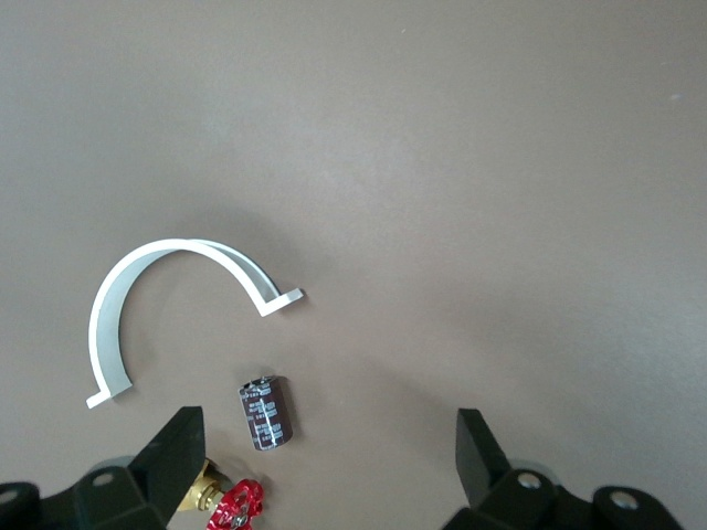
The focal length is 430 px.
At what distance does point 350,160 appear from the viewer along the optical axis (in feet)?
1.003

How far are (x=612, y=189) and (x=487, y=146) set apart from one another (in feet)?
0.273

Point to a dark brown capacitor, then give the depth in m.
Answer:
[265,412], 0.305 m

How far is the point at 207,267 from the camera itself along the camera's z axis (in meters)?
0.336

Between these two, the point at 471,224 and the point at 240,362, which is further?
the point at 240,362

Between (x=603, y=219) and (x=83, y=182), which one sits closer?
(x=603, y=219)

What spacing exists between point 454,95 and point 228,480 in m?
0.340

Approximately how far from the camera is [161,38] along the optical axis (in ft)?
1.084

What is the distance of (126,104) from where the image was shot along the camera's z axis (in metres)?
0.341

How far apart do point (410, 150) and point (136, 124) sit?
0.725 feet

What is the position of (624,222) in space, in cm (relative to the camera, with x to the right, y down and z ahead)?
(17.1, -3.0, 27.1)

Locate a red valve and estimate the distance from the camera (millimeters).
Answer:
[238,508], 303 millimeters

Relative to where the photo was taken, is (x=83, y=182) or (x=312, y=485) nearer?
(x=312, y=485)

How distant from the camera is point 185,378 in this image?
348mm

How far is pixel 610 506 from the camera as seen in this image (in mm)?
93

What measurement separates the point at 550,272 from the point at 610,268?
0.119 ft

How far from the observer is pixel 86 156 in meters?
0.352

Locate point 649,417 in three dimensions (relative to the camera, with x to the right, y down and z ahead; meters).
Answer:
(0.190, 0.097, 0.276)

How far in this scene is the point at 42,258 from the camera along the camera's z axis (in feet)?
1.213

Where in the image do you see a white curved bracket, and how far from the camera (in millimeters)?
(108, 316), 344 millimeters
